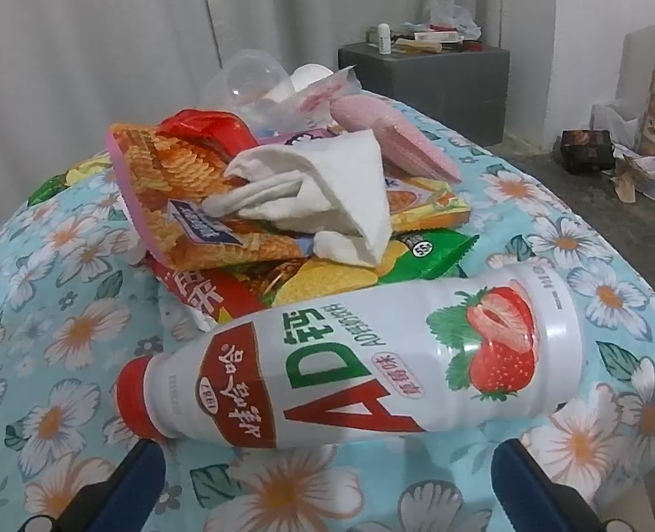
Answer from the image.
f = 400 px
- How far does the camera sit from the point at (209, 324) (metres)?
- Approximately 0.192 m
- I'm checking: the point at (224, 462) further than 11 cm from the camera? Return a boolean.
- True
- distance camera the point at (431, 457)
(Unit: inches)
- Approximately 5.2 in
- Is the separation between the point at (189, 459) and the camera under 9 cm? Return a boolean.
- False
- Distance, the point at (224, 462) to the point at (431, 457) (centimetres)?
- Approximately 8.1 cm
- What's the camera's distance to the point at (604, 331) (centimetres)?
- Approximately 17.8 cm
